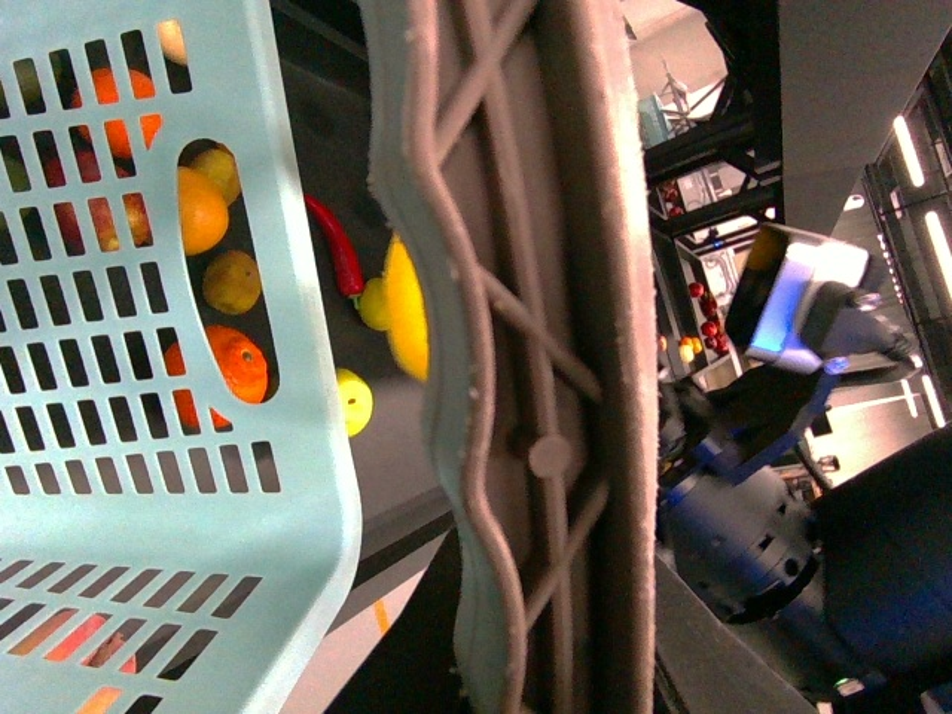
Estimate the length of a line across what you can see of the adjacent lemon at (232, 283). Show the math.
Real span ≈ 6.4 cm
Edges: (232, 250), (232, 314)
Span in pixels = 314 - 250 = 64 px
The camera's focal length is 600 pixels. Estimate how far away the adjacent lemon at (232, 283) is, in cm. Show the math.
Distance from the camera = focal length * real span / span in pixels = 600 * 6.4 / 64 = 60.0 cm
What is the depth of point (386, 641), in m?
0.066
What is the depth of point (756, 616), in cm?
21.2
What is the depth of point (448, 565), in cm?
7.8
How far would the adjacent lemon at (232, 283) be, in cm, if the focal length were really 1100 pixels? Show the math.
Distance from the camera = focal length * real span / span in pixels = 1100 * 6.4 / 64 = 110.0 cm
